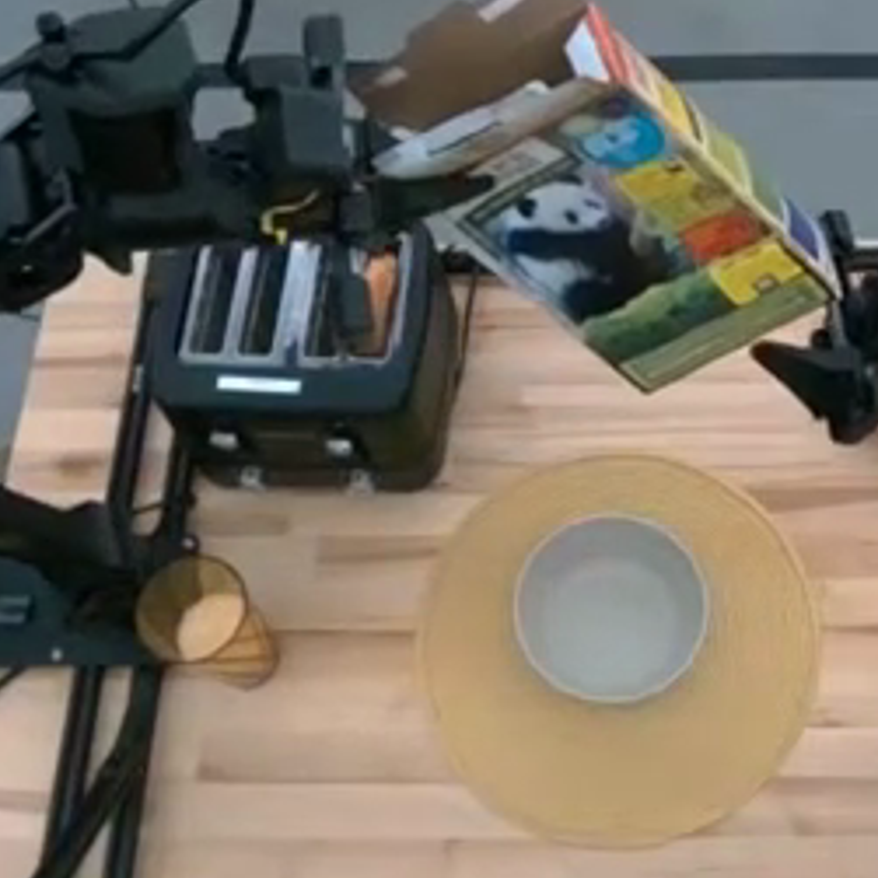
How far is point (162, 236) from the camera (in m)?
0.583
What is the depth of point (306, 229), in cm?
60.0
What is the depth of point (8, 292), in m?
0.566
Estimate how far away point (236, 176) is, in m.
0.578
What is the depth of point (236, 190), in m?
0.575
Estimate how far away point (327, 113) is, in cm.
54.4
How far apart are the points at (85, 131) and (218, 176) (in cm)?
7.5
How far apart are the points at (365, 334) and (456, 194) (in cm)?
10.2
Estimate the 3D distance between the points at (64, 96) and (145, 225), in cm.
9.2
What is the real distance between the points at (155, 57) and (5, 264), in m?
0.132
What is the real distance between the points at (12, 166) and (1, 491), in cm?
34.8
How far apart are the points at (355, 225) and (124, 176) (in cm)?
11.4
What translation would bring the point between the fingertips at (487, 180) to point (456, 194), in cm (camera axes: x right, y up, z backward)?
-1.6, -1.0, 1.1
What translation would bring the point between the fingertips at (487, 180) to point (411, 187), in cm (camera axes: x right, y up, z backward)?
-4.0, -0.9, 2.4
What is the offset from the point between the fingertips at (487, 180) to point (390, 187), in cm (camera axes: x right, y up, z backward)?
-4.9, -1.1, 3.3
